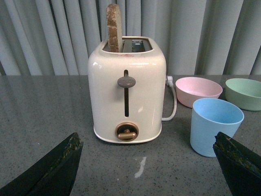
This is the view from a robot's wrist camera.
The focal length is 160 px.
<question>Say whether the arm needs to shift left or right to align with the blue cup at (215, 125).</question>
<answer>Right, as far as I can tell.</answer>
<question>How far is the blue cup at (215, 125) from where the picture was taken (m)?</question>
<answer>Maybe 0.236 meters.</answer>
